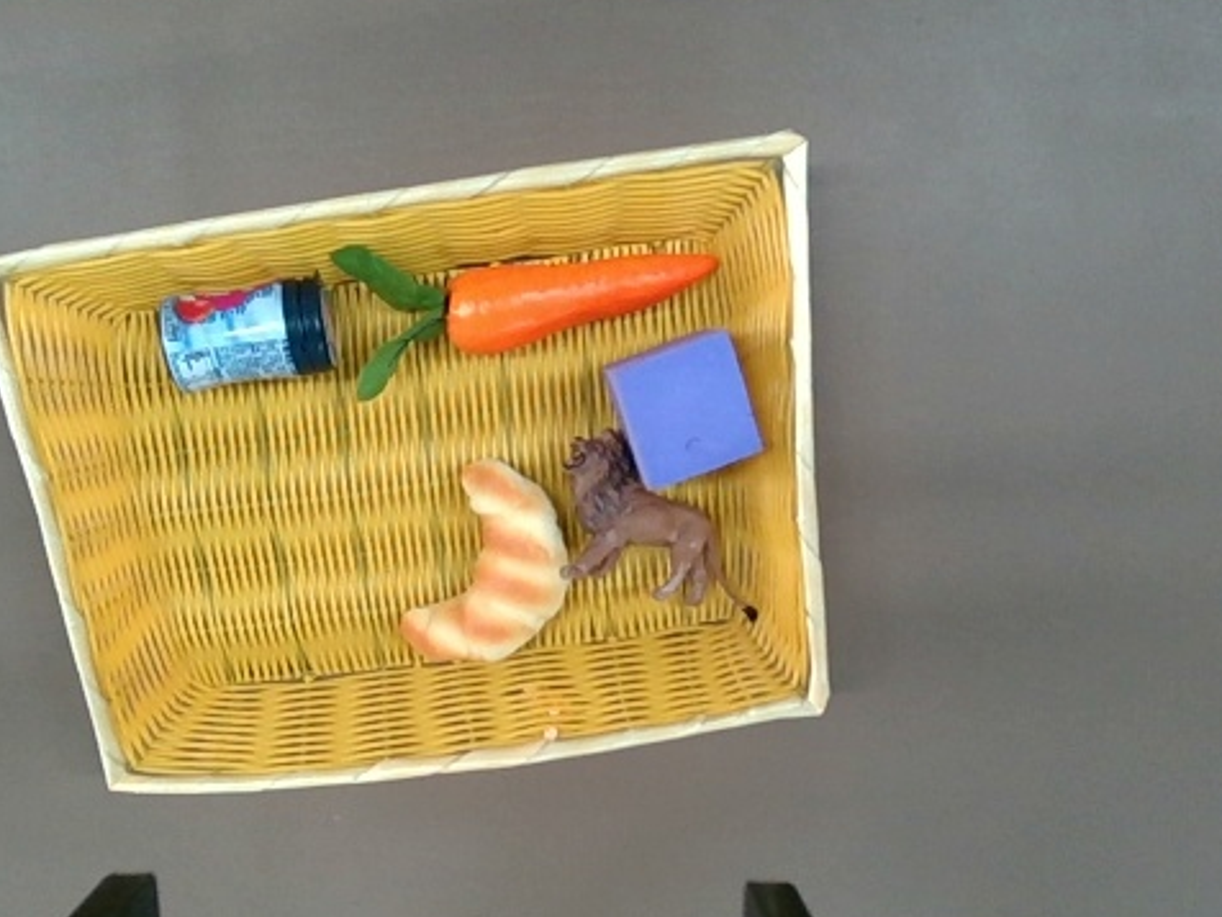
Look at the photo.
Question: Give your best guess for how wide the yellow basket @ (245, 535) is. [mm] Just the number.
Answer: 381

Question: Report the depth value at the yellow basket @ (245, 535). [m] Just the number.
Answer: 0.552

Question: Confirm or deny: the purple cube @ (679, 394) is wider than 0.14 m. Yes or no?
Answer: no

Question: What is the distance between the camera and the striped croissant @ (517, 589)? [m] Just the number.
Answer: 0.527

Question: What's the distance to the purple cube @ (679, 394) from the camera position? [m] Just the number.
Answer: 0.481

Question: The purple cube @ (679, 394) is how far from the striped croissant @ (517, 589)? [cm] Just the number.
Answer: 13.3

